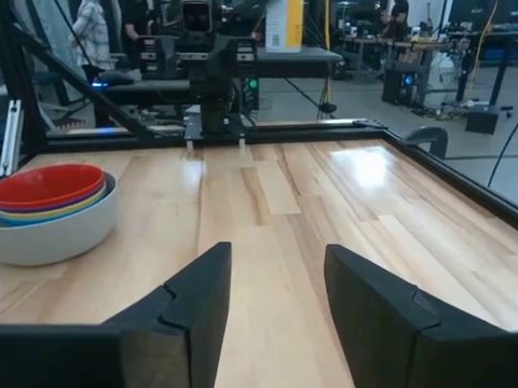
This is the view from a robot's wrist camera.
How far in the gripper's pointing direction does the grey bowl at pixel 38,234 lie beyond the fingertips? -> Around 23.1 cm
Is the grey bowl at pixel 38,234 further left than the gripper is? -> Yes
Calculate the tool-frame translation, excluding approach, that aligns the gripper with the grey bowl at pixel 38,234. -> Left 23.4 cm, then down 11.0 cm
